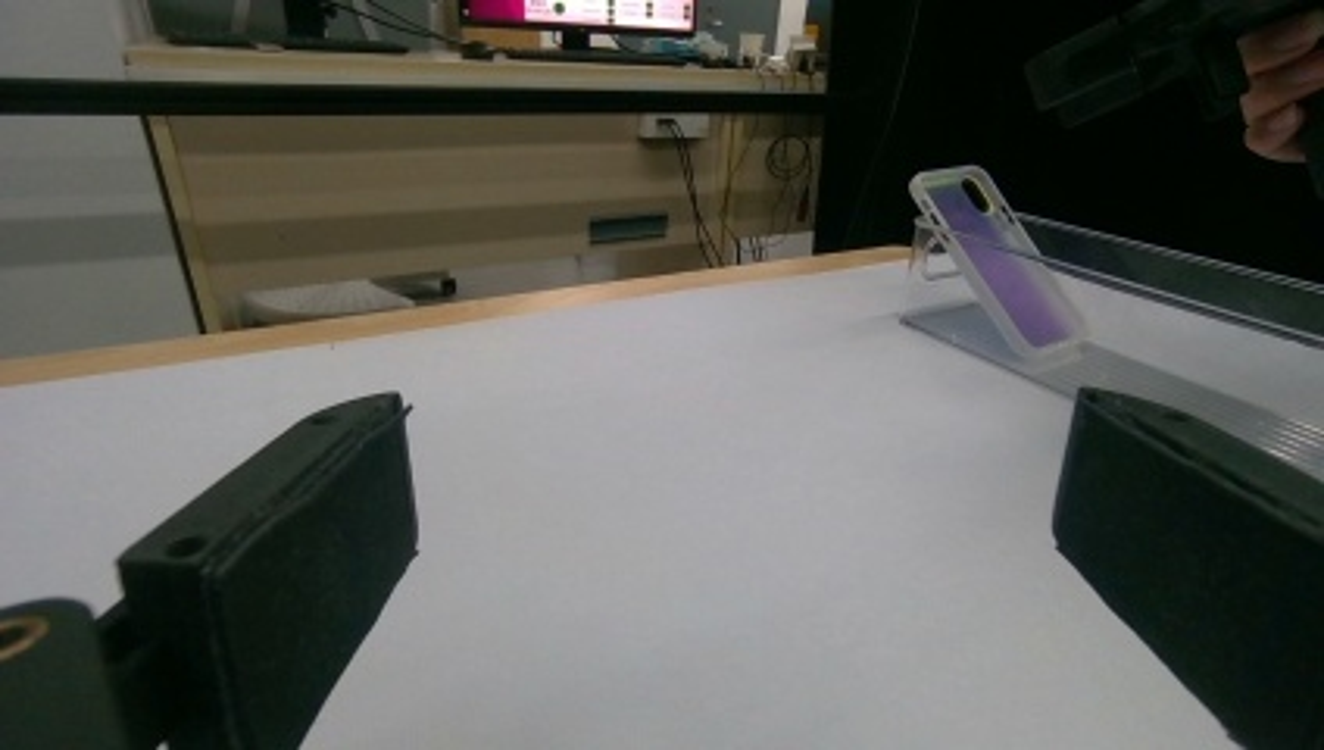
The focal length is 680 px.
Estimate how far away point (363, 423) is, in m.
0.084
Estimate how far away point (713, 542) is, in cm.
25.5
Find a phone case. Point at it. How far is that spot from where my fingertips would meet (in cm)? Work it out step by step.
Where the fingertips would meet: at (724, 414), depth: about 11.2 cm
Phone case: at (985, 242), depth: about 44.0 cm
Ahead = object depth - fingertip depth = 44.0 - 11.2 = 32.8 cm
Right of the fingertips: about 20.2 cm
Down from the fingertips: about -9.3 cm
Straight-line distance = sqrt(ahead^2 + right^2 + down^2) = sqrt(32.8^2 + 20.2^2 + (-9.3)^2) = 39.6 cm
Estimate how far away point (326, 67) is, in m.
1.185
